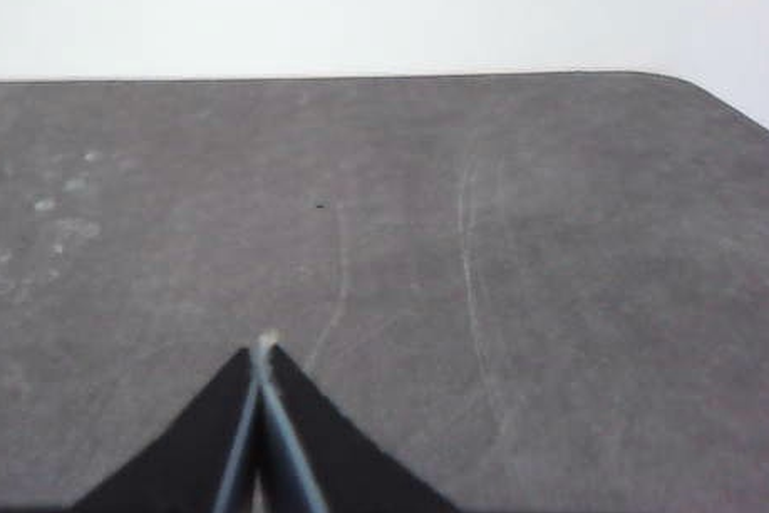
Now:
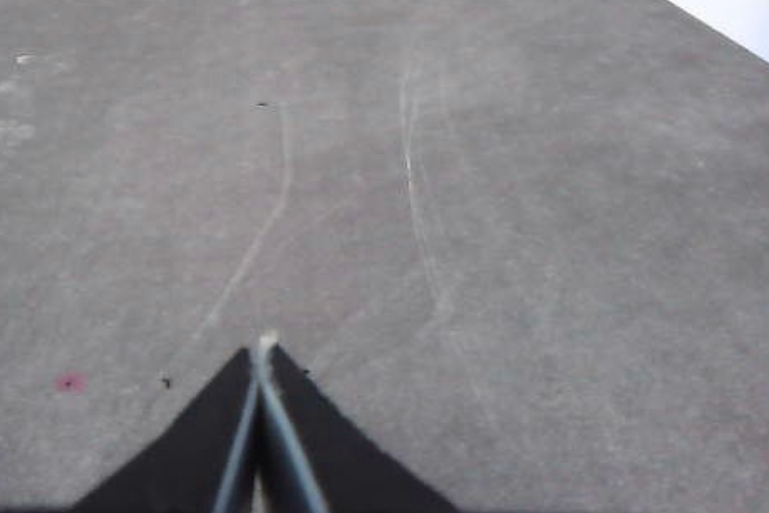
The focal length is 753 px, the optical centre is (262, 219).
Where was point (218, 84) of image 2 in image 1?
[277, 185]
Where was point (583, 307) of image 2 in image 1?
[653, 437]
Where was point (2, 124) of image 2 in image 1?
[70, 223]
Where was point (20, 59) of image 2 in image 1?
[89, 156]
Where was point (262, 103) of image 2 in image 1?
[320, 205]
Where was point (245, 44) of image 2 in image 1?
[303, 144]
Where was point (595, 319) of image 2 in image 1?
[666, 451]
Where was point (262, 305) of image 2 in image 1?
hidden
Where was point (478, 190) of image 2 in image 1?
[539, 303]
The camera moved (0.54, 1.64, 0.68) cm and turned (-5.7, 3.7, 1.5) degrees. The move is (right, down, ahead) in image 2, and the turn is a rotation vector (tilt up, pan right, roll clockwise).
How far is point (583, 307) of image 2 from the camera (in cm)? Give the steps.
Same point in image 1: (653, 437)
Lens distortion: small
With the camera's turn undone = (653, 437) rotated by (5.7, -3.7, -1.5) degrees = (590, 343)
Parallax in y = 343 - 307 = 36 px
Pixels from centre = 343 - 219 = 124 px
Depth = (focal length × move down - pixels from centre × move ahead) / parallax = (753 × 1.64 - 124 × 0.68) / 36 = (1234.92 - 84.32) / 36 = 1150.6 / 36 = 32.0 cm
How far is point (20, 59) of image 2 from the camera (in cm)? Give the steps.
Same point in image 1: (89, 156)
Lens distortion: small
With the camera's turn undone = (89, 156) rotated by (5.7, -3.7, -1.5) degrees = (32, 83)
Parallax in y = 83 - 59 = 24 px
Pixels from centre = 83 - 219 = -136 px
Depth = (focal length × move down - pixels from centre × move ahead) / parallax = (753 × 1.64 - (-136) × 0.68) / 24 = (1234.92 - (-92.48)) / 24 = 1327.4 / 24 = 55.3 cm
